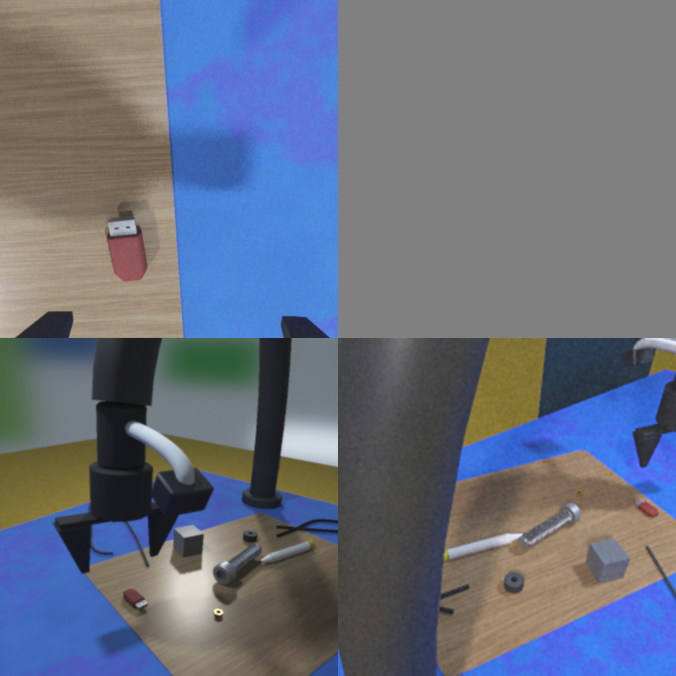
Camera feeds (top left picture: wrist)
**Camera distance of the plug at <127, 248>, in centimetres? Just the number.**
20.5

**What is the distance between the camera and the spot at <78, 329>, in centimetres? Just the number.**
24.0

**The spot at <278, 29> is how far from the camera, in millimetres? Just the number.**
173

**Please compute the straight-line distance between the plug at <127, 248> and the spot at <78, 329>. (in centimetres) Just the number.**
7.5

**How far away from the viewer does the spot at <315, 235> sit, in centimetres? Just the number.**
21.5

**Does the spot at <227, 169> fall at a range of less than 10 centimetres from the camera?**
no

